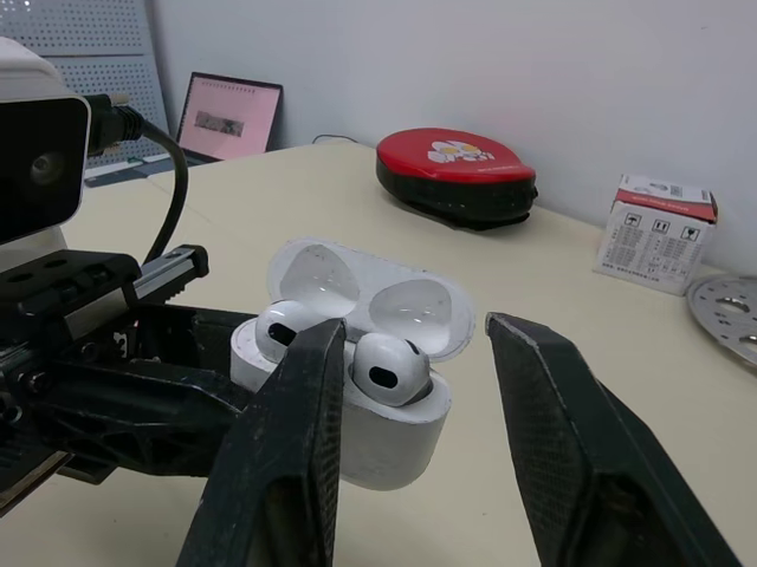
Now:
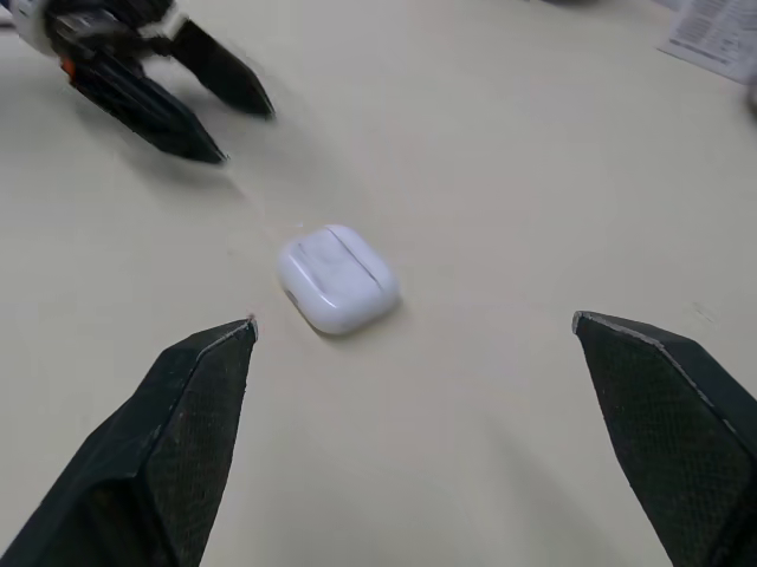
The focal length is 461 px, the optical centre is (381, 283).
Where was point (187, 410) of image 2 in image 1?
on the gripper
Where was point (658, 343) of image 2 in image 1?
on the gripper
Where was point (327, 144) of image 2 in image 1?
hidden
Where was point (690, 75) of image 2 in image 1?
[635, 300]
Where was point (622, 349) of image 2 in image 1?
on the gripper
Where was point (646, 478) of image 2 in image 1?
on the gripper
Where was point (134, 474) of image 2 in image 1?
on the gripper
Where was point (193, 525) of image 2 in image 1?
on the gripper
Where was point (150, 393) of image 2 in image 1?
on the gripper
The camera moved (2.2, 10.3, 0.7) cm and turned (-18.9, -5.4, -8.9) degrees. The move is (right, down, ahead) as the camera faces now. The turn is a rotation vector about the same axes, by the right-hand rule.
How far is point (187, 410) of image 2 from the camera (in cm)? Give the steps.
Same point in image 1: it moves with the camera, so can't triangulate
Depth ~ 6.6 cm
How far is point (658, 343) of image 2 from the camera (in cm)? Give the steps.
Same point in image 1: it moves with the camera, so can't triangulate
Depth ~ 7.4 cm
